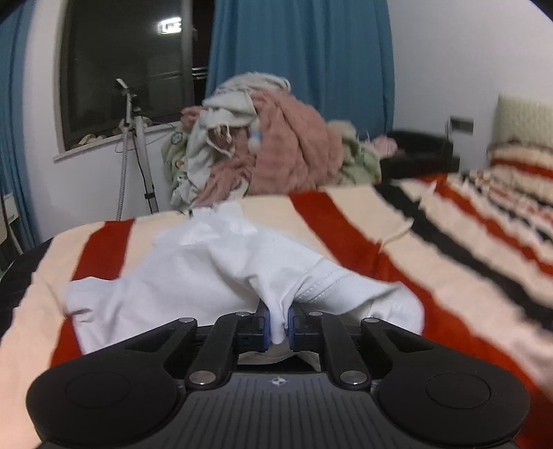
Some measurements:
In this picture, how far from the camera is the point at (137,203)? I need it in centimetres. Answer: Approx. 127.5 cm
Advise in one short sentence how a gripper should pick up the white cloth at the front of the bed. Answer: Pinch a raised fold of the cloth gently and lift it slowly.
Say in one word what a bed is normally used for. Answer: Sleeping
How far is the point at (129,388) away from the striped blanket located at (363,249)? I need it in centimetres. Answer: Approx. 37.0 cm
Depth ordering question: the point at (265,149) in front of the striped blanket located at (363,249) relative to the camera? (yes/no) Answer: No
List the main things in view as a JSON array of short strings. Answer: ["bed", "striped blanket", "white cloth", "pile of crumpled fabric", "blue curtains", "window", "metal stand", "black gripper"]
